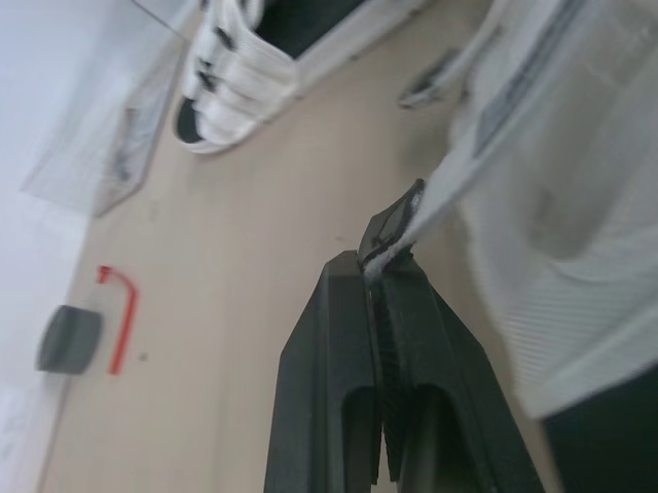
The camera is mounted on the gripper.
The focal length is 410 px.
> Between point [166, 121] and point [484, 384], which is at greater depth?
Point [166, 121]
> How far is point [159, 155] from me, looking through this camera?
504 mm
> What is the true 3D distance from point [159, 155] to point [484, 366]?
518 mm
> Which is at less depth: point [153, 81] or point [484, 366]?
Point [484, 366]
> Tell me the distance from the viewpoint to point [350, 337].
63 mm
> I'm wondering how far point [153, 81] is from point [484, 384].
682 mm
